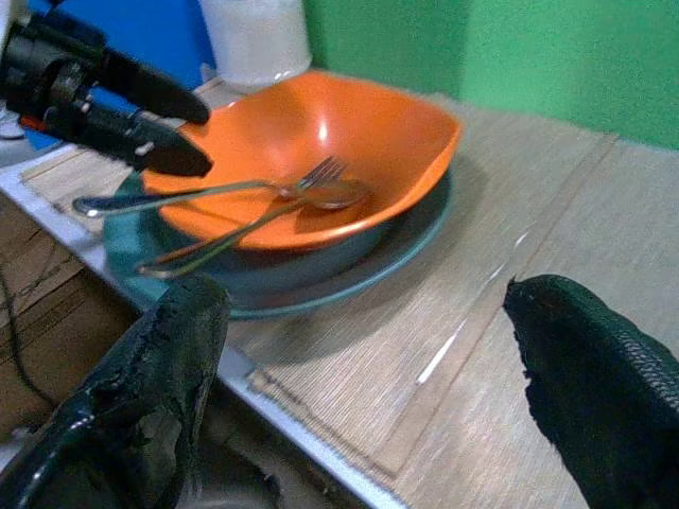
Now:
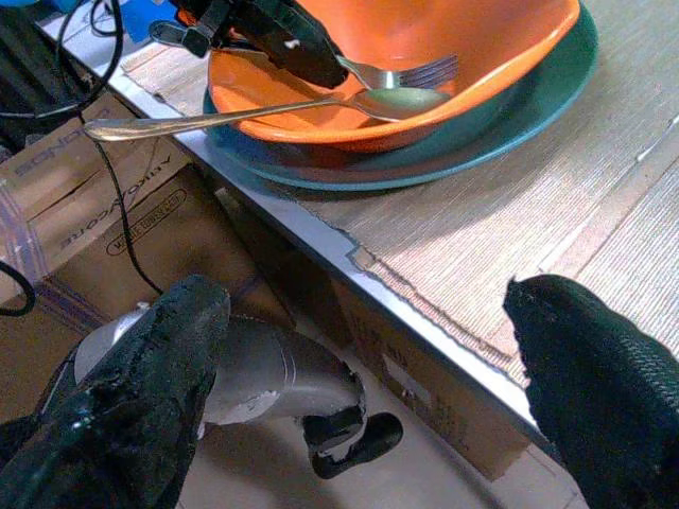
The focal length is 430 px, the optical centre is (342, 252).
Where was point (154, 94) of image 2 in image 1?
[52, 205]
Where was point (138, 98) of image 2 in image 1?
[35, 209]
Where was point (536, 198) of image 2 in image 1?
[413, 314]
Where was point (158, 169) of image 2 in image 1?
[57, 269]
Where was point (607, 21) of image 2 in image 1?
[464, 156]
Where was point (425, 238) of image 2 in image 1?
[318, 356]
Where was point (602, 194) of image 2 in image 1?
[467, 308]
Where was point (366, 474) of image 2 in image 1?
out of view
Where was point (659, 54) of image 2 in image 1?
[503, 186]
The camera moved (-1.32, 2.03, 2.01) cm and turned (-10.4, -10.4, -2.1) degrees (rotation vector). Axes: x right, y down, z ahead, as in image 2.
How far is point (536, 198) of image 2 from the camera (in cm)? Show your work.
Same point in image 1: (413, 314)
Lens distortion: small
Corrected for the turn = (413, 314) rotated by (10.4, 10.4, 2.1) degrees = (495, 241)
Parallax in y = 241 - 198 = 43 px
Pixels from centre = 241 - 252 = -11 px
Depth = (focal length * move down - pixels from centre * move ahead) / parallax = (430 * 2.03 - (-11) * 2.01) / 43 = (872.9 - (-22.11)) / 43 = 895.01 / 43 = 20.8 cm
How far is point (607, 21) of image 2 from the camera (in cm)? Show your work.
Same point in image 1: (464, 156)
Lens distortion: small
Corrected for the turn = (464, 156) rotated by (10.4, 10.4, 2.1) degrees = (571, 65)
Parallax in y = 65 - 21 = 44 px
Pixels from centre = 65 - 252 = -187 px
Depth = (focal length * move down - pixels from centre * move ahead) / parallax = (430 * 2.03 - (-187) * 2.01) / 44 = (872.9 - (-375.87)) / 44 = 1248.77 / 44 = 28.4 cm
